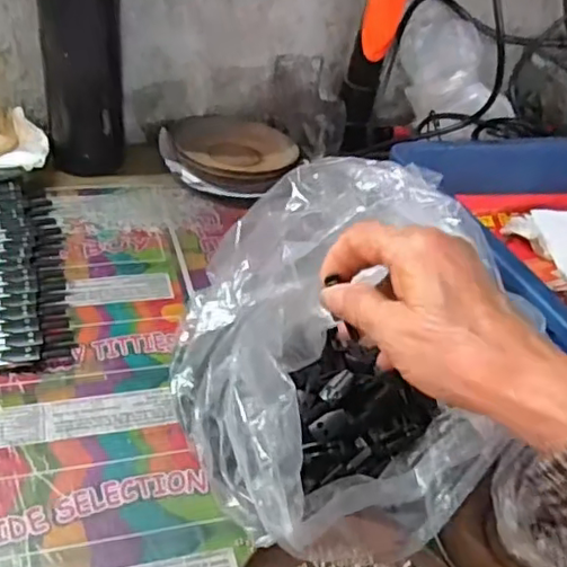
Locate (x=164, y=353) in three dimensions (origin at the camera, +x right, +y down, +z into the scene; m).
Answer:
(-0.079, 0.046, 0.444)

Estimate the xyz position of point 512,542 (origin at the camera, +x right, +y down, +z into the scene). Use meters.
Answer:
(0.115, 0.131, 0.345)

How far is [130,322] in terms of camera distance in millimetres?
463

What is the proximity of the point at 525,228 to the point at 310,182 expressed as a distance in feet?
0.699

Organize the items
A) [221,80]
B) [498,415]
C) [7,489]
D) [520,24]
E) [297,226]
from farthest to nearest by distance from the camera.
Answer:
1. [520,24]
2. [221,80]
3. [297,226]
4. [7,489]
5. [498,415]

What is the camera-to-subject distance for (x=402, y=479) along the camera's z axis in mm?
366

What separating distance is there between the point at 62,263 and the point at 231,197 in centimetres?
16.7

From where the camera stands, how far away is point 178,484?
36.9 cm

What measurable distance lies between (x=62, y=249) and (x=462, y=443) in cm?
32.0

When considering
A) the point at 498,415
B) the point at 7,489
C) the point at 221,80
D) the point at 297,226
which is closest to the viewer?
the point at 498,415

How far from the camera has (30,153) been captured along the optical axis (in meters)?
0.567

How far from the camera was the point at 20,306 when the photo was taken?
1.463 feet

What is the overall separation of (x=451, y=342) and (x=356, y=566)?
130 mm

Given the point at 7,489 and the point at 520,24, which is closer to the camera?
the point at 7,489

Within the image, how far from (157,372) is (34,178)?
0.248 metres

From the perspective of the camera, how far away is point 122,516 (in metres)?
0.350

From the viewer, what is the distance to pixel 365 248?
326 mm

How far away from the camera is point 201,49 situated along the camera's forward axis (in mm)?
637

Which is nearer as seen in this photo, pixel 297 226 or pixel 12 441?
pixel 12 441

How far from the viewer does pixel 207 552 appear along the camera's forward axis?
0.339 metres

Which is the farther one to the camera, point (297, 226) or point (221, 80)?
point (221, 80)

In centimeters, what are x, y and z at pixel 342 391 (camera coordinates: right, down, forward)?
(3.4, 6.4, 40.0)

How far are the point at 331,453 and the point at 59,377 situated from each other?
0.175 m
